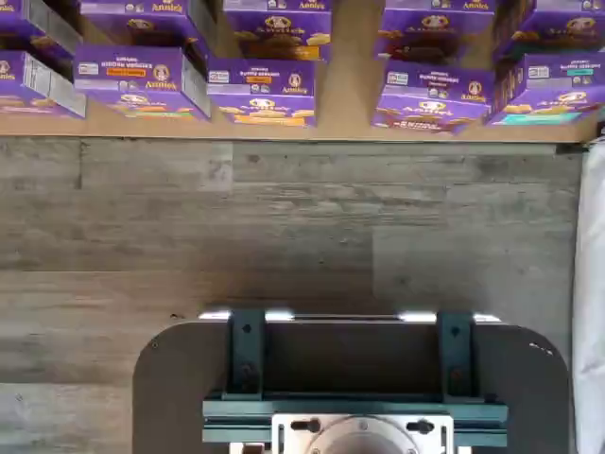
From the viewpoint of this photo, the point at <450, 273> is 990 mm away.
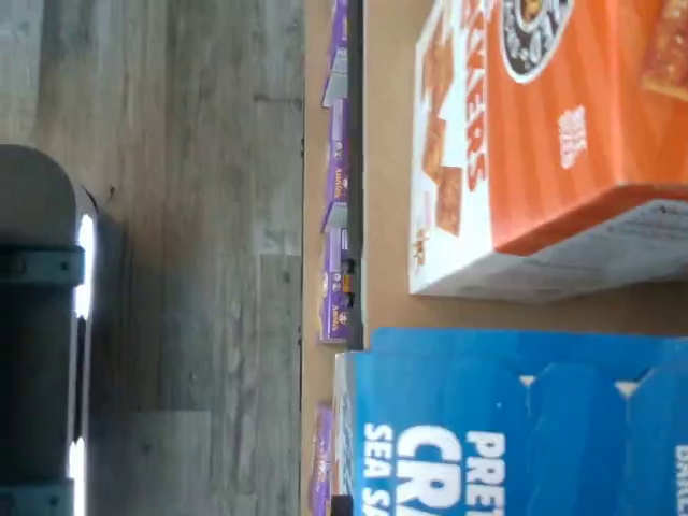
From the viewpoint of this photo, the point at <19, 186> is 705 mm away.
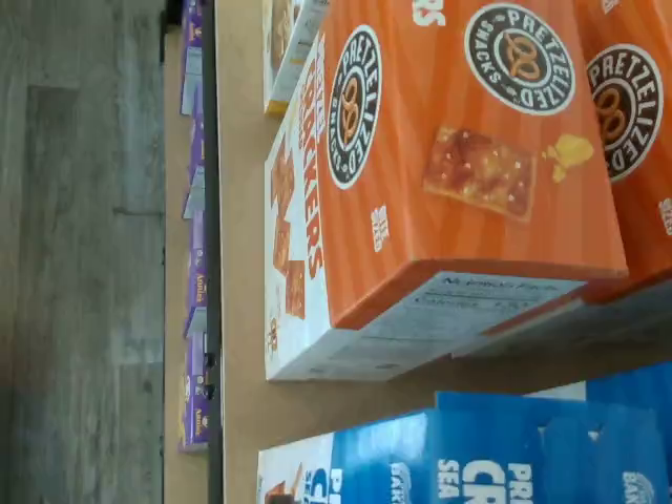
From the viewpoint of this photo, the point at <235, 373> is 357 mm away.
